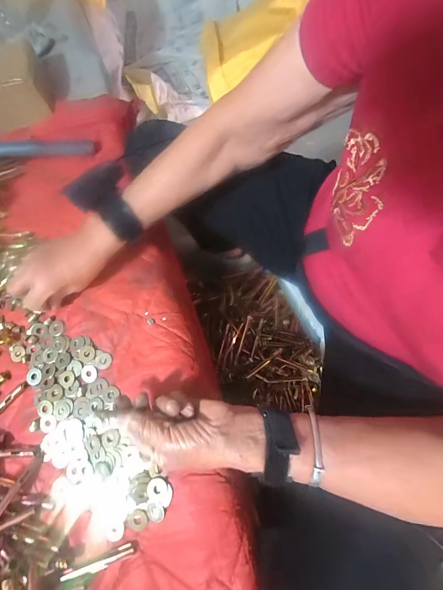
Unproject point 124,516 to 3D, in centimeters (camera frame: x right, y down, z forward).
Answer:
(-10.9, 24.5, 30.6)

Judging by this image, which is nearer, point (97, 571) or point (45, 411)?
point (97, 571)

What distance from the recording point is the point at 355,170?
0.27 m

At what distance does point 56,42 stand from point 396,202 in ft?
2.60

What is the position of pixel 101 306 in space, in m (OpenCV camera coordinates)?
(-0.173, 0.016, 0.385)

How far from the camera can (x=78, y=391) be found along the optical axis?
35.2cm

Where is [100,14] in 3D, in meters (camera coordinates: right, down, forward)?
(-0.390, -0.890, 0.853)

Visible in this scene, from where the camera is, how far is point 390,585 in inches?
11.97

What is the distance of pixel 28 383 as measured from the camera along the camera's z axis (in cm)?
36.1

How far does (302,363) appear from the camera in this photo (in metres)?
0.64

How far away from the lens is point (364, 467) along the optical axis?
262 mm

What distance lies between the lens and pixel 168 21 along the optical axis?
1.08 meters

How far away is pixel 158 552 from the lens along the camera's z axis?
0.30m

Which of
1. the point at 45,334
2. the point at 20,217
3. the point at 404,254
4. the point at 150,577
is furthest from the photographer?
the point at 20,217

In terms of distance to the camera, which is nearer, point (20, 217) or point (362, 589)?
point (362, 589)

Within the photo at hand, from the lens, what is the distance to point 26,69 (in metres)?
0.57

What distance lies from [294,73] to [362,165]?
0.319ft

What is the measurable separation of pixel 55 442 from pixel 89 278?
0.21 meters

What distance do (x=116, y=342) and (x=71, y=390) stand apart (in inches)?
3.25

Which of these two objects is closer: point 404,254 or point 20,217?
point 404,254

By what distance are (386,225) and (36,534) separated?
474mm

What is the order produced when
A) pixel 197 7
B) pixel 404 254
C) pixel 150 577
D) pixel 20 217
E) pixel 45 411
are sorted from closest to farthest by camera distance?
pixel 404 254, pixel 150 577, pixel 45 411, pixel 20 217, pixel 197 7

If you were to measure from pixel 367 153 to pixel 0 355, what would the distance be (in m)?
0.50
